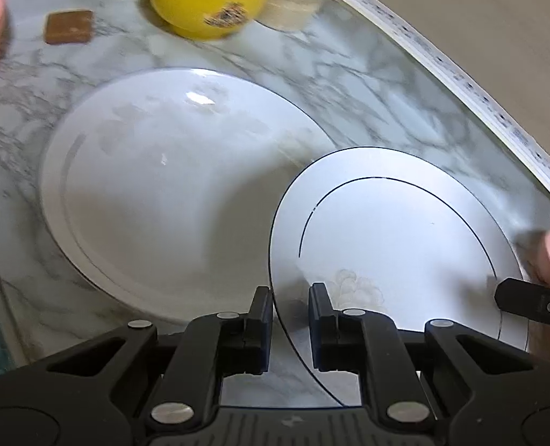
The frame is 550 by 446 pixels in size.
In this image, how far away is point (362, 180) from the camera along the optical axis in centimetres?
21.1

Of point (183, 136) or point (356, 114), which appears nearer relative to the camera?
point (183, 136)

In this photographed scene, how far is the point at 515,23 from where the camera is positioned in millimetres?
315

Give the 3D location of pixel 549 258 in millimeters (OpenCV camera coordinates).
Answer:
(257, 38, 314)

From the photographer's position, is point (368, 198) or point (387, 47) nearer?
point (368, 198)

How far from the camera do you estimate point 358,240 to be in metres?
0.196

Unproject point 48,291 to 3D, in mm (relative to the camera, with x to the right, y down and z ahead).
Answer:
(-131, 42, 205)

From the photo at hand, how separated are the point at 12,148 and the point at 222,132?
16.4 cm

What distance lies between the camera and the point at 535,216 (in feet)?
1.201

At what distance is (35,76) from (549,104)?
0.489 meters

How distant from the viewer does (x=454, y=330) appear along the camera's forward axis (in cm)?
8.9

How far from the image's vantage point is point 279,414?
0.203 feet

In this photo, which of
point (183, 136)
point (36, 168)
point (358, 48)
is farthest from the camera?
point (358, 48)

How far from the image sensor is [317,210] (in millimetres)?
196

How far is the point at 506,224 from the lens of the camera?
1.226ft

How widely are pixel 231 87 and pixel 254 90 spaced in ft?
0.060

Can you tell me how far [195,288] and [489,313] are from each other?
0.166 m

